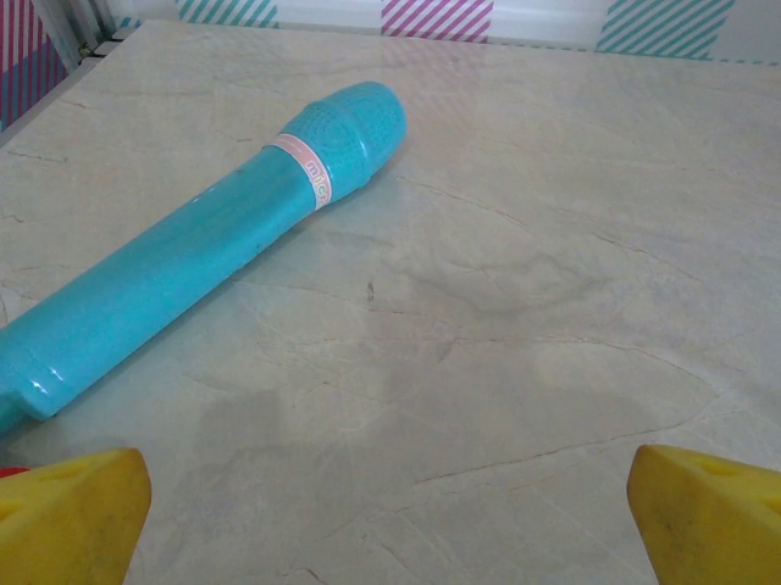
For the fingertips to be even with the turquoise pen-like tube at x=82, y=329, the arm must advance 6.8 cm.
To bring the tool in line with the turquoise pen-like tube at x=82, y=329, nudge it left.
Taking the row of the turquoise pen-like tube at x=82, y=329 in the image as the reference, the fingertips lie below it.
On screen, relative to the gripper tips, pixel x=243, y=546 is lower.
